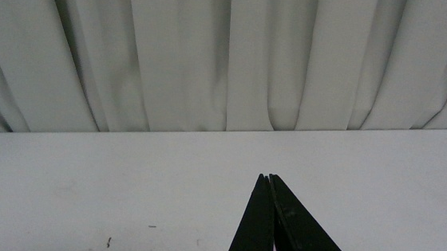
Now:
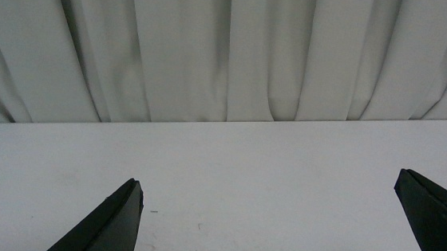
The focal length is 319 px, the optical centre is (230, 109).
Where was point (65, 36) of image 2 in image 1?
[62, 46]
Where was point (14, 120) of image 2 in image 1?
[12, 130]
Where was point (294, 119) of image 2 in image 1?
[294, 128]
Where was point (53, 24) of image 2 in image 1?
[50, 34]
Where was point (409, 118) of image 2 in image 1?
[410, 127]
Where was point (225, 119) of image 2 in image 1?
[224, 128]
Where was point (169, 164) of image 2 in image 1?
[168, 176]
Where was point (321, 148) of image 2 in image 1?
[321, 159]
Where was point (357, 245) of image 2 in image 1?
out of view
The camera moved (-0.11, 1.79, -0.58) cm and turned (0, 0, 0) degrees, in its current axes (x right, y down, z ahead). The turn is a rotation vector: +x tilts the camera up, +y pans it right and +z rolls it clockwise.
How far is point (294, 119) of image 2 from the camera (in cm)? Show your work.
In image 1: (294, 128)
Lens distortion: small
Corrected for the turn = (294, 128) rotated by (0, 0, 0) degrees = (294, 128)
Shift in y = 128 - 119 = 9 px, too small to triangulate
Estimated depth ~ 60.2 cm
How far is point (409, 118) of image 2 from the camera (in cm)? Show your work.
In image 1: (410, 127)
Lens distortion: small
Corrected for the turn = (410, 127) rotated by (0, 0, 0) degrees = (410, 127)
Shift in y = 127 - 118 = 9 px, too small to triangulate
Estimated depth ~ 60.6 cm
